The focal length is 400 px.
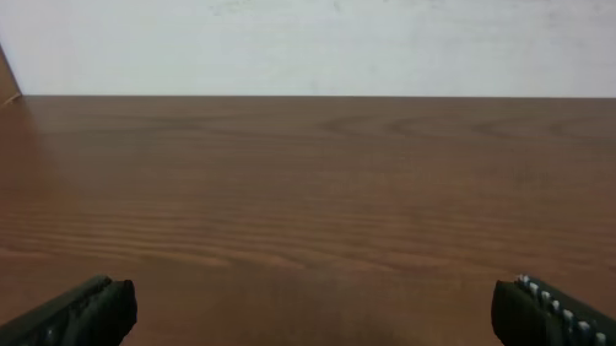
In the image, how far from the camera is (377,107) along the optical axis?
1.882ft

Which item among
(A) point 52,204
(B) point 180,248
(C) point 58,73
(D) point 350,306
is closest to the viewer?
(D) point 350,306

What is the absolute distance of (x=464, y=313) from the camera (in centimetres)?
28.2

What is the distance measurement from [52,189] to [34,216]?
1.81 inches

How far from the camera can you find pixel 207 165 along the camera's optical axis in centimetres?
46.3

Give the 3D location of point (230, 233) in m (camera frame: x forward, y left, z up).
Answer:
(0.363, 0.070, -0.054)

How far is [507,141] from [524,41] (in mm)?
170

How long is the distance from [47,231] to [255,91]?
13.63 inches

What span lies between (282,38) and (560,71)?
1.326 feet

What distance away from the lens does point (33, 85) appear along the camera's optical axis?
658 mm

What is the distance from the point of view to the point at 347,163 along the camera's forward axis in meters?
0.453

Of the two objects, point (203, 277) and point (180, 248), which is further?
point (180, 248)

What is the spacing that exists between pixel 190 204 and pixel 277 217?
9.2cm

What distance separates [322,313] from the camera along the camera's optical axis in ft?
0.943

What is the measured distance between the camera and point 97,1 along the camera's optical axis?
1.880 feet

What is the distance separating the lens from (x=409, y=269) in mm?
319

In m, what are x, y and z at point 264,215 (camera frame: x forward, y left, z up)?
(0.383, 0.041, -0.040)

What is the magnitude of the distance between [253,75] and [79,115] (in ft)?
0.869

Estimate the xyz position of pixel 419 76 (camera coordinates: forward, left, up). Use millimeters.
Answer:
(583, -165, 143)

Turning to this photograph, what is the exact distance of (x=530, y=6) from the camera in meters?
0.517

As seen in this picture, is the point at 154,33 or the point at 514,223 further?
the point at 154,33

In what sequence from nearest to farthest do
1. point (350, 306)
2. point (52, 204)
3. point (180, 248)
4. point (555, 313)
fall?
point (555, 313) → point (350, 306) → point (180, 248) → point (52, 204)

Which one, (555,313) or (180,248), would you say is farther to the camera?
(180,248)
